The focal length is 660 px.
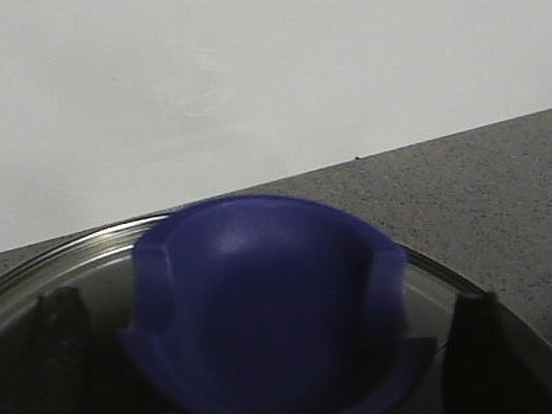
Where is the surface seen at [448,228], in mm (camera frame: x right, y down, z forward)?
(121, 15, 471)

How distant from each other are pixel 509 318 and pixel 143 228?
0.425ft

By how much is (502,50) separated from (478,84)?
1.30 inches

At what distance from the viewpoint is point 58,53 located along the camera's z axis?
0.354 metres

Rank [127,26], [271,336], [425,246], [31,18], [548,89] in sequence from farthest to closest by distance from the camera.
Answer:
[548,89], [425,246], [127,26], [31,18], [271,336]

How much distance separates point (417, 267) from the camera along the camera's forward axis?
8.29 inches

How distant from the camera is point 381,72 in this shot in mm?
486

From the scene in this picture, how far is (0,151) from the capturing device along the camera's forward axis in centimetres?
37.2

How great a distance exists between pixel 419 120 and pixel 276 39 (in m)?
0.174

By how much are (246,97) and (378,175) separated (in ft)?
0.443

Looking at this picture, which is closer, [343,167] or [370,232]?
[370,232]

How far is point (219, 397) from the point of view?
124 mm

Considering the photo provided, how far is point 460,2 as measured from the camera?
48.4 centimetres

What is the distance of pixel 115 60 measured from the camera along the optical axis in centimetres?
37.3

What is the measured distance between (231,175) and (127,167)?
0.081 meters

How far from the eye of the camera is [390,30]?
1.528 ft

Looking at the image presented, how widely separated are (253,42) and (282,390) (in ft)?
1.042

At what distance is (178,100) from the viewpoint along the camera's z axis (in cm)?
41.1

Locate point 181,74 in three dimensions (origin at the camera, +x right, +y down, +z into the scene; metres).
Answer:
(-0.058, -0.081, 0.401)

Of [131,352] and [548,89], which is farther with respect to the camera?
[548,89]

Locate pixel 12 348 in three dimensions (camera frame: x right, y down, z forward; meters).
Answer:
(-0.034, 0.018, 0.089)

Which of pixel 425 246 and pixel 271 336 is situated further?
pixel 425 246

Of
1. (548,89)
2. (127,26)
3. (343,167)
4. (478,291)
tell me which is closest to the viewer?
(478,291)
